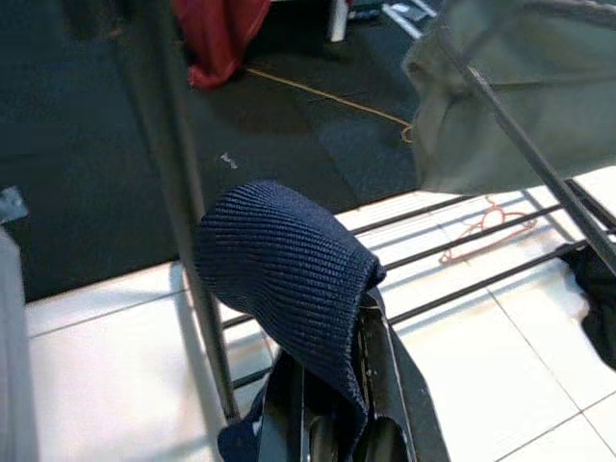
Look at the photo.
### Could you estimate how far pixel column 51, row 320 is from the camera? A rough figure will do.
81 centimetres

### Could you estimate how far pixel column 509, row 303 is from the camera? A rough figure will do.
96 centimetres

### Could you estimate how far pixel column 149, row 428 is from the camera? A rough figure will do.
73 centimetres

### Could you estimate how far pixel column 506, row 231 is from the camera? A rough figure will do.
109 centimetres

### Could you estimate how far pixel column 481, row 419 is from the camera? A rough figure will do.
79 centimetres

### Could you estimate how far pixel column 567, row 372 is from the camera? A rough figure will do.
88 centimetres

